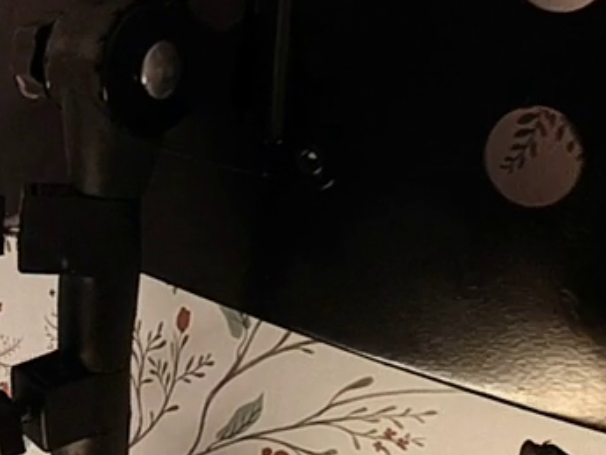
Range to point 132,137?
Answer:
around 12.1 cm
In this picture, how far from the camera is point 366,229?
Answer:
around 14.7 cm
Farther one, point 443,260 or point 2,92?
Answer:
point 2,92
